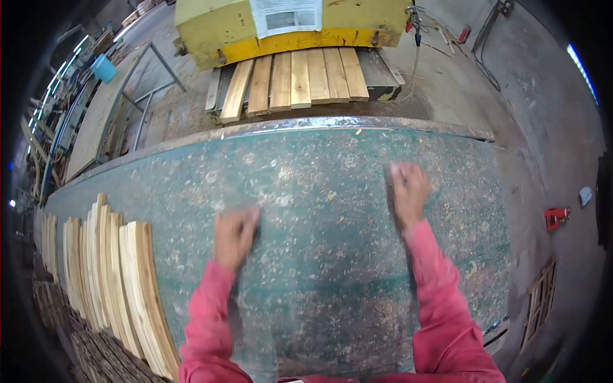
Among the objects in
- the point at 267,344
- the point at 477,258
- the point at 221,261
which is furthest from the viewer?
the point at 477,258

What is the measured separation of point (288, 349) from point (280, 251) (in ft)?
0.804

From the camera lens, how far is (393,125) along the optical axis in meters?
0.500

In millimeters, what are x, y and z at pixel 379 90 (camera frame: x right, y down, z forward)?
(226, -369, 558)

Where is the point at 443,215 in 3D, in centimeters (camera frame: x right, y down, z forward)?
(35.2, 4.1, 44.0)

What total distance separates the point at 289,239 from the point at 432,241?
307mm

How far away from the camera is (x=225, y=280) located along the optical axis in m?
0.316

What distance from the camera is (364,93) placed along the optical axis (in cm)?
49.7

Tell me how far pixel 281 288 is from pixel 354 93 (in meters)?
0.545

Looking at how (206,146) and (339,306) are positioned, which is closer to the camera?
(339,306)

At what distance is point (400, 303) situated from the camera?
0.393 metres

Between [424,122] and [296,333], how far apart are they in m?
0.671

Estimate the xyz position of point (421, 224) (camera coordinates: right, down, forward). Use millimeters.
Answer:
(217, 49, 346)

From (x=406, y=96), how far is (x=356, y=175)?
1447 millimetres

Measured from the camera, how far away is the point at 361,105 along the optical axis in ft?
4.453

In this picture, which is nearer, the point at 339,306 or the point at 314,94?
the point at 339,306

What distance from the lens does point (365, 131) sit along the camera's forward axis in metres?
0.485

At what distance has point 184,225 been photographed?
42.8cm

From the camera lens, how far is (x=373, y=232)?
43.4 centimetres

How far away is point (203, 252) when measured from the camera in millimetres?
415

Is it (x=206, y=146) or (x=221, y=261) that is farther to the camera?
(x=206, y=146)

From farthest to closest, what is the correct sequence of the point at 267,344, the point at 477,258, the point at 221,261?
the point at 477,258
the point at 267,344
the point at 221,261

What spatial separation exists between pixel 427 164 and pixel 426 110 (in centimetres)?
131.1
